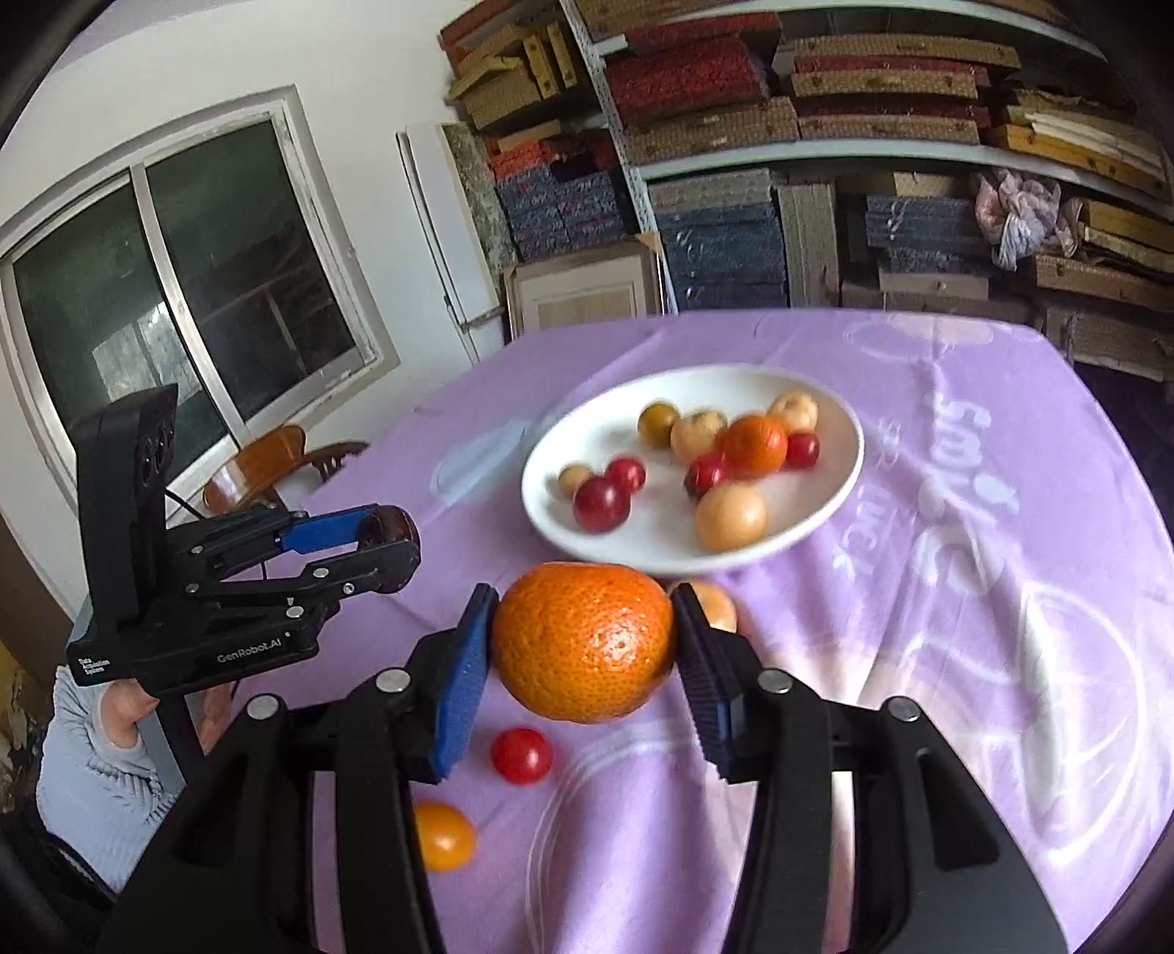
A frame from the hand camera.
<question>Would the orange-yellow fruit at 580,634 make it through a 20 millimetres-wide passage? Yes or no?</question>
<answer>no</answer>
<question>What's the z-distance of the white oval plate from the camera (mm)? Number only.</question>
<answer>297</answer>
